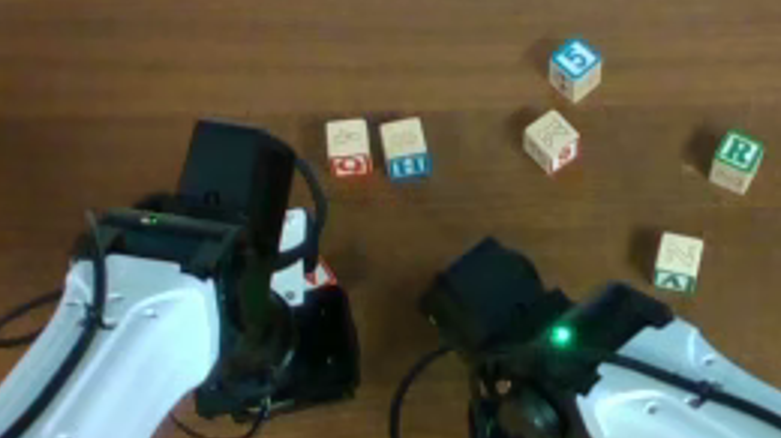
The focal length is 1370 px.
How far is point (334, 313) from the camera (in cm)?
81.6
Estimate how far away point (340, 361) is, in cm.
80.7
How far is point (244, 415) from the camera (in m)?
0.82
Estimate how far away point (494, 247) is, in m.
0.72
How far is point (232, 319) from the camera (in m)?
0.67
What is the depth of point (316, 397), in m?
0.83
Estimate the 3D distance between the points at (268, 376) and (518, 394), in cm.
19.0
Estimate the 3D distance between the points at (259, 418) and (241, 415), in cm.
1.5
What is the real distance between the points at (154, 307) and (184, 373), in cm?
3.8
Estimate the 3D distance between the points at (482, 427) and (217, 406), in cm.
15.8
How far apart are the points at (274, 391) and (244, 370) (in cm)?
3.7
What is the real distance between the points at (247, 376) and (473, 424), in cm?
13.7
